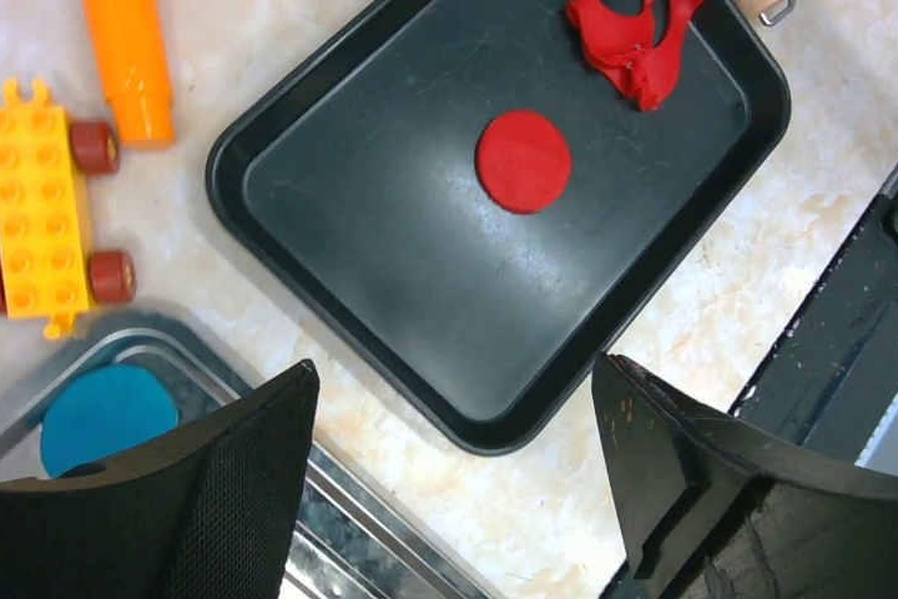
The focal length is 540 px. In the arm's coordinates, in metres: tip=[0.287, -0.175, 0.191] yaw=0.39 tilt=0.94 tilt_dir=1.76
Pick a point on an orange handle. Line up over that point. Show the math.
Orange handle: at (122, 71)
Spot straight below the gripper: (386, 346)
Error right in the picture ≈ -0.132 m
Error up in the picture ≈ 0.132 m
Picture right, in the arm's axes = (cos(yaw), sin(yaw)) = (cos(0.39), sin(0.39)) = (0.925, 0.380)
Picture up, in the arm's axes = (-sin(yaw), cos(yaw)) = (-0.380, 0.925)
Move = error right * picture right + error up * picture up = -0.132 * (0.925, 0.380) + 0.132 * (-0.380, 0.925) = (-0.172, 0.072) m
Goal = tip + move = (0.287, -0.175) + (-0.172, 0.072) = (0.115, -0.103) m
Length of the move = sqrt((-0.172)^2 + 0.072^2) = 0.186 m
Lined up before the move (within 0.02 m)? 0.186 >= 0.02, so no
